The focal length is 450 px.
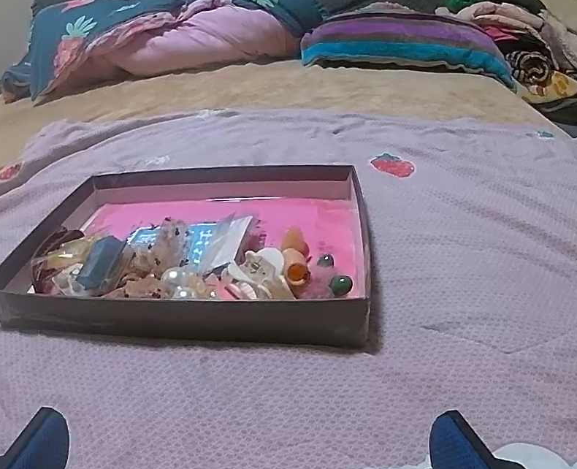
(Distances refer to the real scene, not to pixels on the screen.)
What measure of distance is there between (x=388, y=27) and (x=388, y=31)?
18mm

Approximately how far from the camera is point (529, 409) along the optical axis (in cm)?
22.6

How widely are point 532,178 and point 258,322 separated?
1.382 feet

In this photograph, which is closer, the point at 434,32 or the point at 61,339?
the point at 61,339

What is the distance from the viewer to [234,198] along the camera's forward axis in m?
0.486

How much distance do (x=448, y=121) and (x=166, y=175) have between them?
49.8 cm

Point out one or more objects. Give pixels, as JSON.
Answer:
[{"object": "tan blanket", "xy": [179, 101]}]

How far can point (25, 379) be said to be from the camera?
10.33 inches

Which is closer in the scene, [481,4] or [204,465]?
[204,465]

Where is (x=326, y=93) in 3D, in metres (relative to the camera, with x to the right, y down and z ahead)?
(0.083, -0.301, 0.924)

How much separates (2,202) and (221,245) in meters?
0.334

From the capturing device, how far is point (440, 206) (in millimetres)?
447

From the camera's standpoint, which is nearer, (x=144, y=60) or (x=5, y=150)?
(x=5, y=150)

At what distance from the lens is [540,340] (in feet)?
0.905

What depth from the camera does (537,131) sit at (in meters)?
0.679

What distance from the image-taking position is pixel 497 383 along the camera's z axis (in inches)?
9.70

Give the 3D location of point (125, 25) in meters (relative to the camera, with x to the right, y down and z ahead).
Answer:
(-0.479, -0.659, 1.213)

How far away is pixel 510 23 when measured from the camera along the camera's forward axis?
54.91 inches
